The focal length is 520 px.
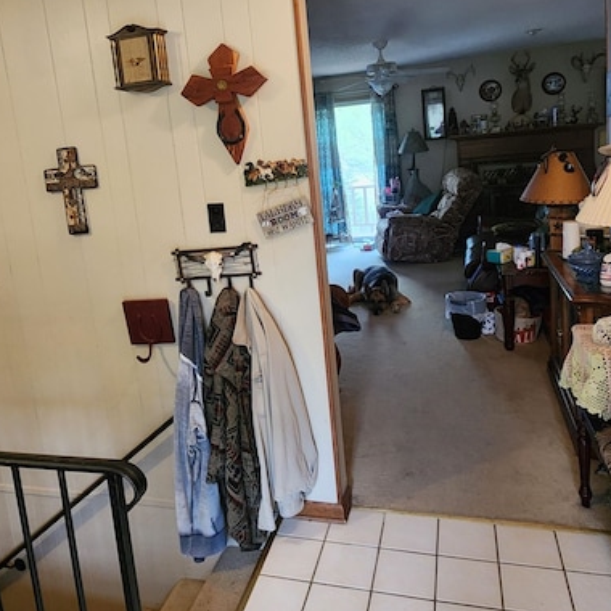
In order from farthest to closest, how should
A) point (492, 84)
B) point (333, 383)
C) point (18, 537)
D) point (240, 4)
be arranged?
point (492, 84) > point (18, 537) > point (333, 383) > point (240, 4)

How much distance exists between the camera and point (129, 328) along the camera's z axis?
84.0 inches

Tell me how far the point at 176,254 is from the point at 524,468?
5.78ft

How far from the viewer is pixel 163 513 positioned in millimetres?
2419

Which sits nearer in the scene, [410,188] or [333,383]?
[333,383]

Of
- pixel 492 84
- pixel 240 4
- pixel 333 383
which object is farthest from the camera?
pixel 492 84

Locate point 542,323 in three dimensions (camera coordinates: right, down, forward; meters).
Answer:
(1.71, 0.11, 3.89)

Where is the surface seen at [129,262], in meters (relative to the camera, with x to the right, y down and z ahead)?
(-0.72, -0.18, 2.08)

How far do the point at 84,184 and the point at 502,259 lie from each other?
2.67m

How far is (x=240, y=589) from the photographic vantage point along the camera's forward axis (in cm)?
198

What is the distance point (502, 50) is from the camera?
627 centimetres

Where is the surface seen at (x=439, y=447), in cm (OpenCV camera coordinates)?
(64, 66, 262)

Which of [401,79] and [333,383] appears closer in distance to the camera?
[333,383]

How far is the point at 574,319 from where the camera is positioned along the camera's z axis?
2463mm

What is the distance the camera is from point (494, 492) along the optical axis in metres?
2.28

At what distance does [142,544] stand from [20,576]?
835mm

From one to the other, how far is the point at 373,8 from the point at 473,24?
1430 mm

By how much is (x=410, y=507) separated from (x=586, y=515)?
64 cm

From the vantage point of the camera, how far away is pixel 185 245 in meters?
1.99

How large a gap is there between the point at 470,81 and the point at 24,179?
620 centimetres

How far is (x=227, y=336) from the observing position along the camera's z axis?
1.95 metres

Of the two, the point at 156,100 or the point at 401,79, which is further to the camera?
the point at 401,79

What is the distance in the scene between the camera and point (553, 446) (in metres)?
2.56
